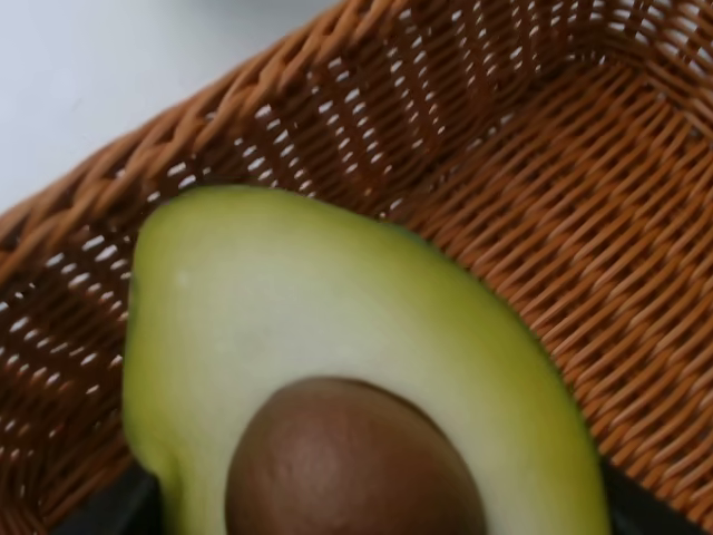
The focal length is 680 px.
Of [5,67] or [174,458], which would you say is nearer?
[174,458]

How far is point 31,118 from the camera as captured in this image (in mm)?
222

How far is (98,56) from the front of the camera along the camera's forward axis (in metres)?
0.228

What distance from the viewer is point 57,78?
226 millimetres

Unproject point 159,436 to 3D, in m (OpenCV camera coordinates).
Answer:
(-0.030, 0.025, 0.101)

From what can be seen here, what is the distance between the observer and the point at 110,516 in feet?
0.297

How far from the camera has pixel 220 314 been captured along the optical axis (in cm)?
10.1

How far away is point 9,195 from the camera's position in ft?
0.706

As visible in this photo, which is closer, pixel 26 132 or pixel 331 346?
pixel 331 346

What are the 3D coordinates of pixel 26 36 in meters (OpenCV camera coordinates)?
(-0.111, -0.078, 0.228)

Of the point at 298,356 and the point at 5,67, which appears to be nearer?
the point at 298,356

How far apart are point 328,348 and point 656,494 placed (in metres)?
0.049

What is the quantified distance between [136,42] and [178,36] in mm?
14

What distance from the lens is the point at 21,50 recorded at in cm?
22.7

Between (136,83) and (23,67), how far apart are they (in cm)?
3.7

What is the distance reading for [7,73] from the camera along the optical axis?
0.737 ft

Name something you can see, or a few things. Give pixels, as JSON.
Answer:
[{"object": "halved green avocado", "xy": [335, 313]}]
